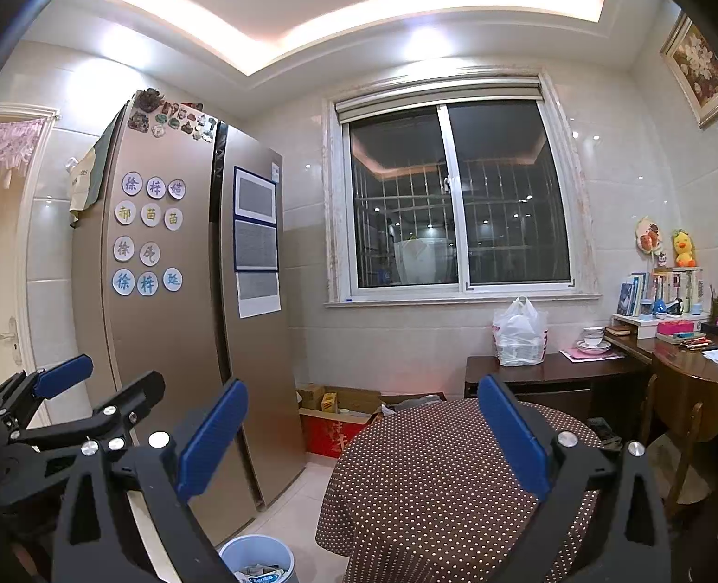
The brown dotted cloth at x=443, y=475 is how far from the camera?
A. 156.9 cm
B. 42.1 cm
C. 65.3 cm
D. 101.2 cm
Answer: B
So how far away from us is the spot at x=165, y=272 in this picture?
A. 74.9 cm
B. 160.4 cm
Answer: A
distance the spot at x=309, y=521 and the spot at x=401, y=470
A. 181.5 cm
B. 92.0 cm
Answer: B
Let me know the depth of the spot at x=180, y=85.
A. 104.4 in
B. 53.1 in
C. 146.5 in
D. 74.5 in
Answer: B
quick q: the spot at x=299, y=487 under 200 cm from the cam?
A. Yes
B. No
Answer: A
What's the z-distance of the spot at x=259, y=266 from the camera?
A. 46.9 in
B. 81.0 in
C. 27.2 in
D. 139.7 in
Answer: A
